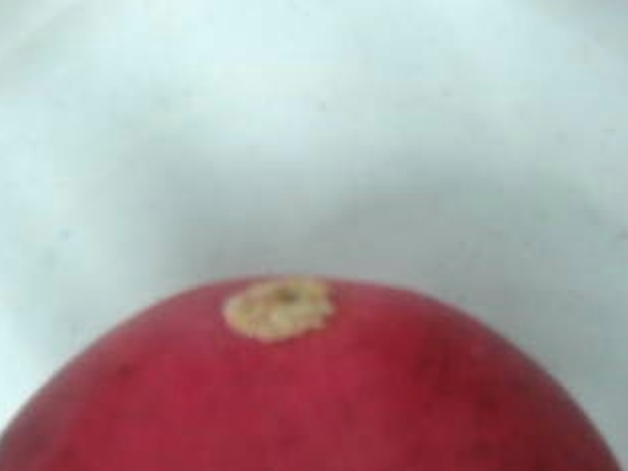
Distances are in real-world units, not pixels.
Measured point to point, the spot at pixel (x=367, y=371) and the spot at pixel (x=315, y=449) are 10 mm apart.
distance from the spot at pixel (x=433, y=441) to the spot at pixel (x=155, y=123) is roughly 86 mm
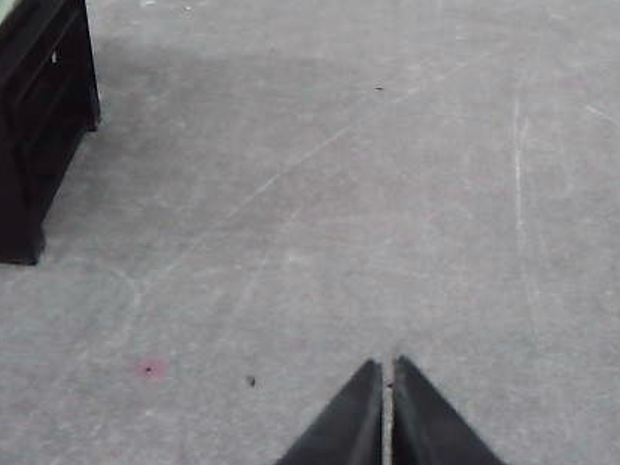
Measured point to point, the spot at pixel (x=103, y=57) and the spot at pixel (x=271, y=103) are 113 mm apart.
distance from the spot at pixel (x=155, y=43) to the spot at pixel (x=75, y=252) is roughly 210 mm
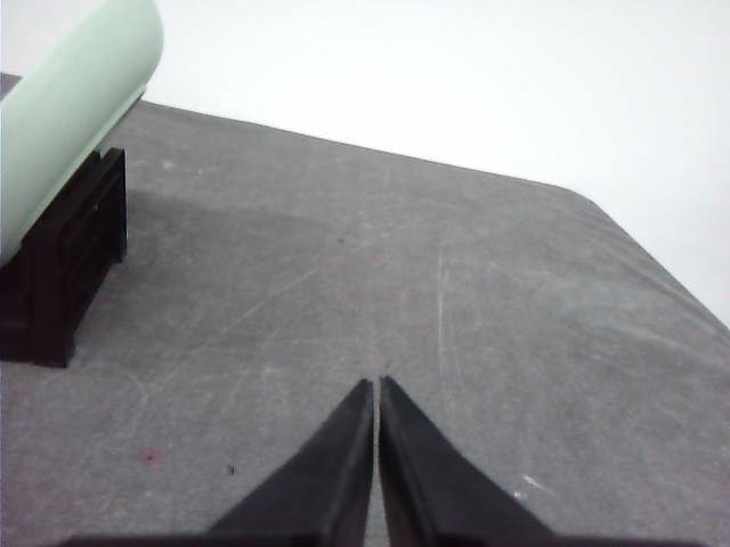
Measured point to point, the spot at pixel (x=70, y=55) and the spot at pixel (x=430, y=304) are 285 mm apart.
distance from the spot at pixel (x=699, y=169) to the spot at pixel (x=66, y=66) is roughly 833 mm
